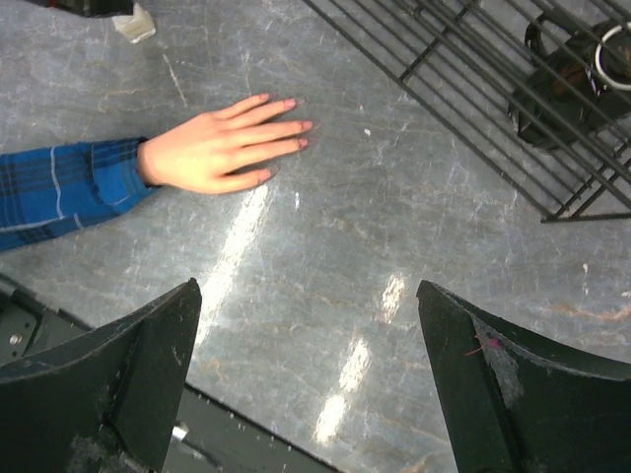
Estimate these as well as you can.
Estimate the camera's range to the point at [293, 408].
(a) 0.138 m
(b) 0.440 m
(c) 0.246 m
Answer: (b)
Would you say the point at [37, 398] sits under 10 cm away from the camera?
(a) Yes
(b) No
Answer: (a)
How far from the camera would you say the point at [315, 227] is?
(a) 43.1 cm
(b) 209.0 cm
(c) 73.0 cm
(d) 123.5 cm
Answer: (a)
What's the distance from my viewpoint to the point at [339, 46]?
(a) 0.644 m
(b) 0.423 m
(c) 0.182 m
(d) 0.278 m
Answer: (b)
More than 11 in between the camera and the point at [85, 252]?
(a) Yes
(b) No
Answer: (a)
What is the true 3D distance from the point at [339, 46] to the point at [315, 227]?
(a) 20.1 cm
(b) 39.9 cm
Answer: (a)
